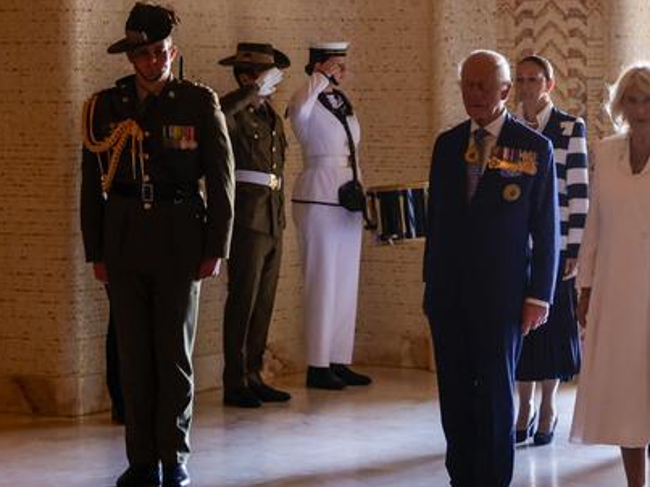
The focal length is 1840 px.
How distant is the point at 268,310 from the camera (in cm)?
1111

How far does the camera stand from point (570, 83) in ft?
39.2

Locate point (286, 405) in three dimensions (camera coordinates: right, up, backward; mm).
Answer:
(-222, -939, -10681)

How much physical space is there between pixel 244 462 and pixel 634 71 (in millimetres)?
3093

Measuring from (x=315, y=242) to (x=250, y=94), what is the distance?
1.09 metres

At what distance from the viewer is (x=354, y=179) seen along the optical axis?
11238mm

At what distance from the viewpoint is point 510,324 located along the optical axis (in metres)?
7.22

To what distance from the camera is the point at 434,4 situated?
1187 centimetres

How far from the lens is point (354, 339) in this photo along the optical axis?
1206 centimetres

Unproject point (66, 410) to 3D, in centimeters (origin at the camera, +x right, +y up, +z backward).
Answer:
(-143, -93, -1031)

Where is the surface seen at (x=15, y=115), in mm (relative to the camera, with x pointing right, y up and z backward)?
(-1712, 710, -10356)

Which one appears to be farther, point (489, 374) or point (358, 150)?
point (358, 150)

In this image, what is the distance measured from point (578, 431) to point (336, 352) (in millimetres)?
4536

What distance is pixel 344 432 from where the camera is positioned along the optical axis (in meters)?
9.63

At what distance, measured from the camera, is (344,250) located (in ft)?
37.1

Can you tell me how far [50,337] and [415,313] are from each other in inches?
113

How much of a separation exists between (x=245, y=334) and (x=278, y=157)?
107 centimetres

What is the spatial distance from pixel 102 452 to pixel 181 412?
129 centimetres

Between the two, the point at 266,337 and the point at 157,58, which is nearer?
the point at 157,58

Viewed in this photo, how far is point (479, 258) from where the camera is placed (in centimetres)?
722

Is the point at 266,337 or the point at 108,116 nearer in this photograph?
the point at 108,116
